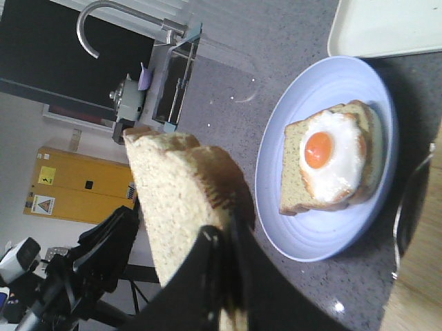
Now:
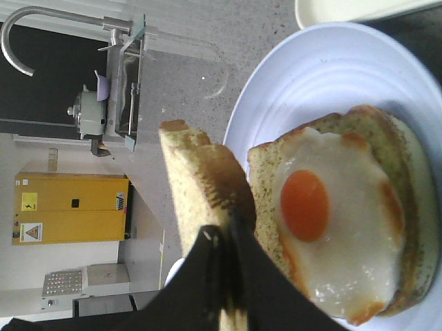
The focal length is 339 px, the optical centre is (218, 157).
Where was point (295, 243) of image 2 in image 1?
[310, 171]
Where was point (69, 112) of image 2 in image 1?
[111, 96]
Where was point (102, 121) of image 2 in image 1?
[139, 109]
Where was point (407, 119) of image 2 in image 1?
[377, 110]
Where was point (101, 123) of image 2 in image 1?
[138, 111]
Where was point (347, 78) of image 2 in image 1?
[352, 88]
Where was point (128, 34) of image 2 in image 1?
[182, 36]
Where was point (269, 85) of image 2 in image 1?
[305, 87]
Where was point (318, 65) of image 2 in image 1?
[336, 78]
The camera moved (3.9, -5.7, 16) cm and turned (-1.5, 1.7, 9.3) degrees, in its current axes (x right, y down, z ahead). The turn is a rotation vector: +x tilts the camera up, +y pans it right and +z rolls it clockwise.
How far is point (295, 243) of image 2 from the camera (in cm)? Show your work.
In image 1: (310, 171)
Lens distortion: small
Without the rotation = (310, 171) rotated by (1.5, -1.7, -9.3) degrees = (300, 148)
Shift in y = 148 − 243 = -95 px
Pixels from centre = 148 − 157 = -9 px
Depth = (focal length × move down − pixels from centre × move ahead) ÷ shift = (339 × (-5.7) − (-9) × 16) ÷ (-95) = (-1932.3 − (-144)) ÷ (-95) = -1788.3 ÷ (-95) = 18.8 cm
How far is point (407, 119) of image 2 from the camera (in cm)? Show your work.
In image 1: (377, 110)
Lens distortion: small
Without the rotation = (377, 110) rotated by (1.5, -1.7, -9.3) degrees = (355, 78)
Shift in x = 355 − 407 = -52 px
Pixels from centre = 355 − 218 = 137 px
Depth = (focal length × move right − pixels from centre × move ahead) ÷ shift = (339 × 3.9 − 137 × 16) ÷ (-52) = (1322.1 − 2192) ÷ (-52) = -869.9 ÷ (-52) = 16.7 cm
